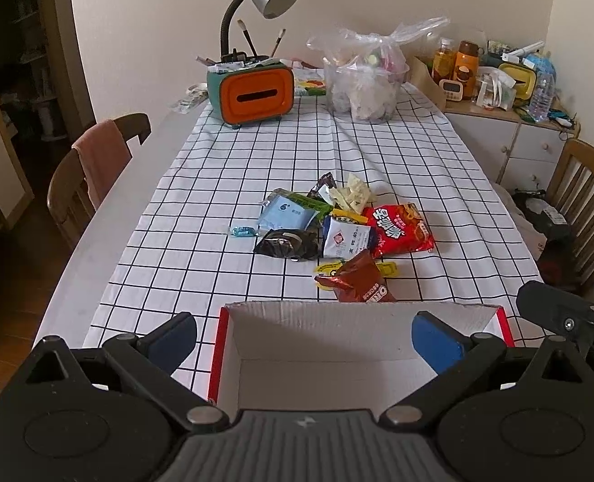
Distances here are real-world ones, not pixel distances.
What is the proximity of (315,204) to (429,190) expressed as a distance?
9.12 inches

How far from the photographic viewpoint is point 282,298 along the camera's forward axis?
439mm

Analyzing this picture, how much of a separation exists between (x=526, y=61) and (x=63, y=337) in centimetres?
147.7

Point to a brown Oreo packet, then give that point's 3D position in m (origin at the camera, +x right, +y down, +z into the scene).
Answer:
[361, 283], at (0.075, 0.050, 0.390)

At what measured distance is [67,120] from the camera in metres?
2.299

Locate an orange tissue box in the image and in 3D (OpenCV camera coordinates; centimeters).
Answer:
[257, 94], at (-9.3, -34.1, 73.7)

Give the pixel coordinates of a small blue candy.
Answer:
(241, 231)

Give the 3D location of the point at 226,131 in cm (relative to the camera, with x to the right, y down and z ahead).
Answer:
(-16.9, -26.1, 77.2)

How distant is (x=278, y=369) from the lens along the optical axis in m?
0.363

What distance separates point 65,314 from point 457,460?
1.692 feet

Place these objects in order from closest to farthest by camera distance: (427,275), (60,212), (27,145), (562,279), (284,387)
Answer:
(284,387), (427,275), (60,212), (562,279), (27,145)

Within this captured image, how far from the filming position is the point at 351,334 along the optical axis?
0.333 metres

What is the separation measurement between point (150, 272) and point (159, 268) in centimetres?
1.6

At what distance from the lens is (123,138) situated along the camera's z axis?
0.824 metres

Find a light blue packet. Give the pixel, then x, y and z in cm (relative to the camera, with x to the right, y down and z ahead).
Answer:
(286, 215), at (-1.6, -3.8, 51.7)

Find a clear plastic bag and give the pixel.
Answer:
(365, 84)

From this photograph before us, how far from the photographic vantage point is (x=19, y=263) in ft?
4.731

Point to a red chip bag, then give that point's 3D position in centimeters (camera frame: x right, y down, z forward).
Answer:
(399, 229), at (15.3, -1.7, 49.0)

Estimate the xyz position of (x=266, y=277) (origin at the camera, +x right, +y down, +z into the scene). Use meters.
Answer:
(-0.041, 0.049, 0.464)

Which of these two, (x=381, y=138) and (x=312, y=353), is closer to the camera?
(x=312, y=353)

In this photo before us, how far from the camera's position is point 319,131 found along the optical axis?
0.770 m

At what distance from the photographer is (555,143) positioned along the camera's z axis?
0.894 meters

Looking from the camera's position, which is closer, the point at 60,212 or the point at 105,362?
the point at 105,362
